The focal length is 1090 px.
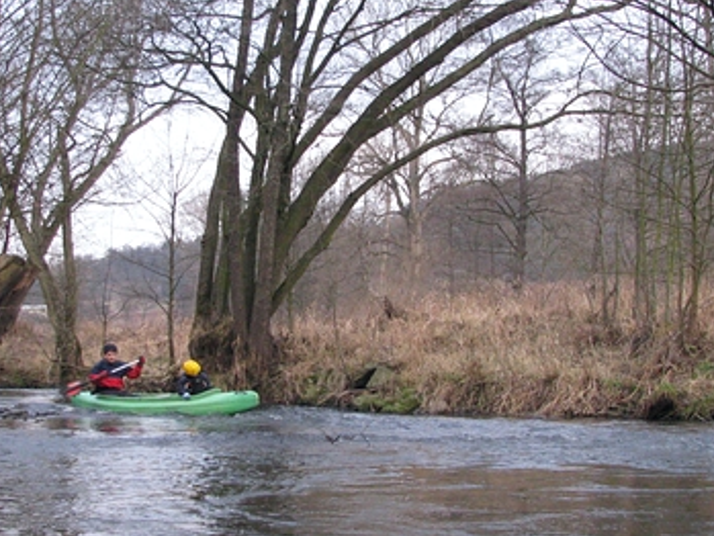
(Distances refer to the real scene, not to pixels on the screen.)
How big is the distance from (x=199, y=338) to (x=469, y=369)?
20.8 feet

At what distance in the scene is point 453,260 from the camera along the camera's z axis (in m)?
37.1

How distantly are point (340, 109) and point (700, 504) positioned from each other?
1283 centimetres

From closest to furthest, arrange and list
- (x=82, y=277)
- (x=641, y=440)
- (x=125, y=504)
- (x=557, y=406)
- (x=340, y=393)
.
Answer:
(x=125, y=504), (x=641, y=440), (x=557, y=406), (x=340, y=393), (x=82, y=277)

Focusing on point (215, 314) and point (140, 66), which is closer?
point (140, 66)

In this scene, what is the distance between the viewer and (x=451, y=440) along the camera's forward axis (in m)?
12.5

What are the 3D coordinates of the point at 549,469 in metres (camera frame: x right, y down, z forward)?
(1.74, 1.83, 9.92)

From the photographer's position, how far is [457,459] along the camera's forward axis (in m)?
10.8

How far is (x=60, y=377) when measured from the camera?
80.6 feet

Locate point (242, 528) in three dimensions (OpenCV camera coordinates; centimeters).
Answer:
(-73, 165, 688)

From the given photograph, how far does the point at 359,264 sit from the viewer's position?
121 feet

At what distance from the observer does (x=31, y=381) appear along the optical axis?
2489cm

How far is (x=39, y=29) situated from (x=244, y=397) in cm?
833

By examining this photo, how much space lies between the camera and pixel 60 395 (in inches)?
830

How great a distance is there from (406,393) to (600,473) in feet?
25.8

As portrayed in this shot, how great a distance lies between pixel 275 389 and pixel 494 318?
416 centimetres

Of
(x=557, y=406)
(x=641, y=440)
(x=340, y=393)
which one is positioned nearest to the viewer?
(x=641, y=440)

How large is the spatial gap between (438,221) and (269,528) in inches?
1117

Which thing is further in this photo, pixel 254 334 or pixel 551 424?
pixel 254 334

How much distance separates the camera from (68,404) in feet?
60.6

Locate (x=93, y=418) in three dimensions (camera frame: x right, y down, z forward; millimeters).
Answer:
(-3863, 2202, 15835)

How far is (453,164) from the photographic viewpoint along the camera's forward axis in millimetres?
30743

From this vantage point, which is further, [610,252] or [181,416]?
[610,252]
